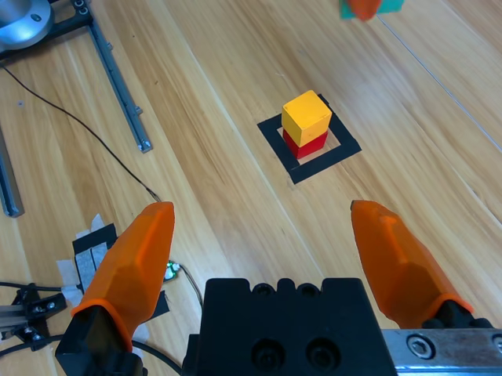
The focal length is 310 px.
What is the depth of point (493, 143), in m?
0.396
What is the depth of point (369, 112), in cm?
42.3
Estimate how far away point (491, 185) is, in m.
0.379
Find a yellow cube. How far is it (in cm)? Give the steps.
Pixel: (306, 115)
Opposite edges: (286, 131), (325, 105)
Apparent size = √((325 − 286)² + (131 − 105)²) = 47 px
Actual size ≈ 5.3 cm
Distance = focal length × actual size ÷ apparent size = 310 × 5.3 ÷ 47 = 35.0 cm
